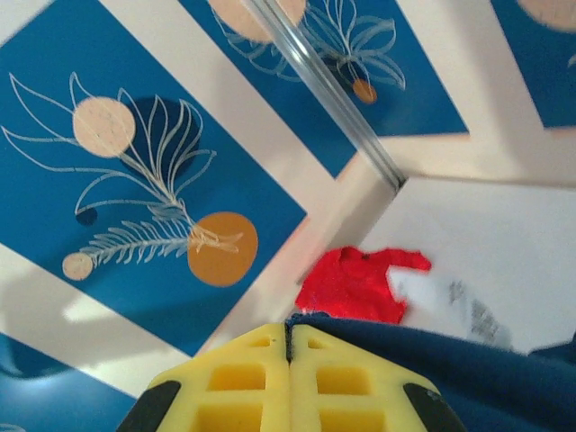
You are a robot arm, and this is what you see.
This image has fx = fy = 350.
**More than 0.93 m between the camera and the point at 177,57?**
nope

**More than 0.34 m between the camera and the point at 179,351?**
yep

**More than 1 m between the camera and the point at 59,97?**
nope

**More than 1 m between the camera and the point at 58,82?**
nope

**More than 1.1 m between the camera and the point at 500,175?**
nope

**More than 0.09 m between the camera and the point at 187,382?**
nope

